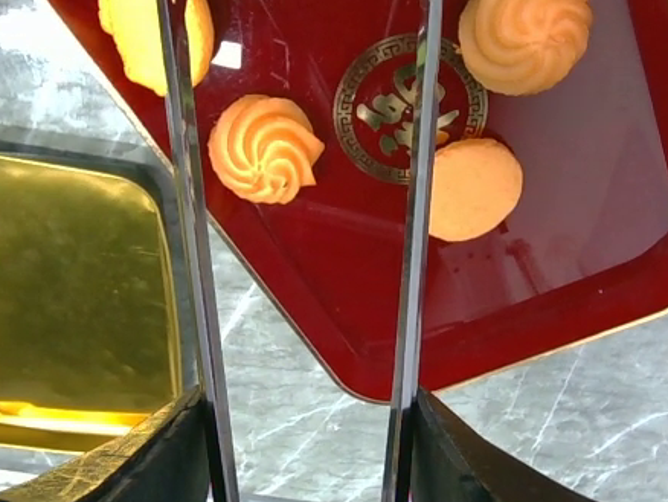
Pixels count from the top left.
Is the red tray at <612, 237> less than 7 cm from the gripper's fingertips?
nope
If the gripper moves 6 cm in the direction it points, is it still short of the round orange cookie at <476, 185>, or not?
yep
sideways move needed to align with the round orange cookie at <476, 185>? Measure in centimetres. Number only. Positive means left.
-5.9
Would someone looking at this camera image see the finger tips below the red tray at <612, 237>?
yep
